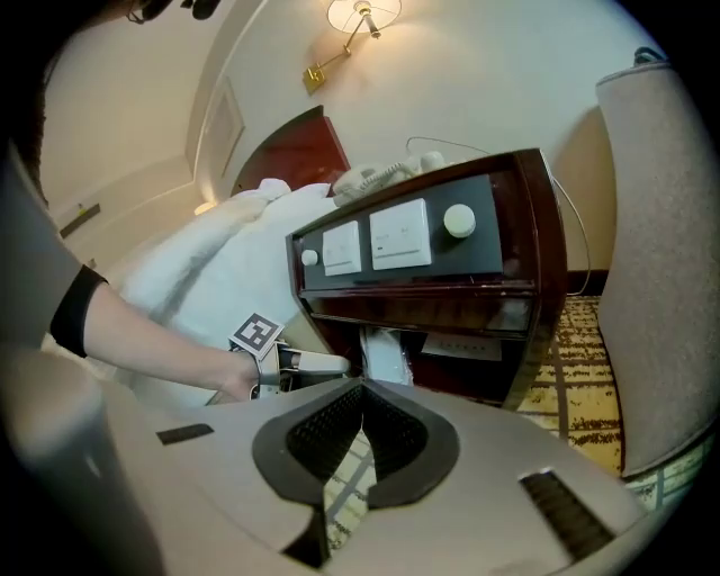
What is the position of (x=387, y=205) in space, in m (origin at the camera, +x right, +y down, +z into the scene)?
(0.039, -0.125, 0.232)

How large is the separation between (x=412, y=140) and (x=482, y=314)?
635mm

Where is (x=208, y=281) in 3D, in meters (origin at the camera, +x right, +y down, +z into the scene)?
(-0.329, -0.020, 0.294)

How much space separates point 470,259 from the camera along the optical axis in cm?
17.4

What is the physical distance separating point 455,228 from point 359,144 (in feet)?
2.234

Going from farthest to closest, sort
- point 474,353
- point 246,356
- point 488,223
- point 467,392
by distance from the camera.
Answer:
point 474,353
point 467,392
point 246,356
point 488,223

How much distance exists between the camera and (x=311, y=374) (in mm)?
251

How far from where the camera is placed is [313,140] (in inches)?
24.49

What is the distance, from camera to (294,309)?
462 mm

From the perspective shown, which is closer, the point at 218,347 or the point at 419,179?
the point at 419,179

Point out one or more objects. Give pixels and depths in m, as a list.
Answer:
- wrapped slippers (385, 359): 0.392 m

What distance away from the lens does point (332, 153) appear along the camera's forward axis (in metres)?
0.625

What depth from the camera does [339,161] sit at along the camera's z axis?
63.4 centimetres

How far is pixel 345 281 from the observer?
30.6 cm

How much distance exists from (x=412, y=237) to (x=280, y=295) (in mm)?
368

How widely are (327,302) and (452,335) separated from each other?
33.9 cm

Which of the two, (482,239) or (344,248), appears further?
(344,248)

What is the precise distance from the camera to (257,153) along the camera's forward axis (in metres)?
0.833
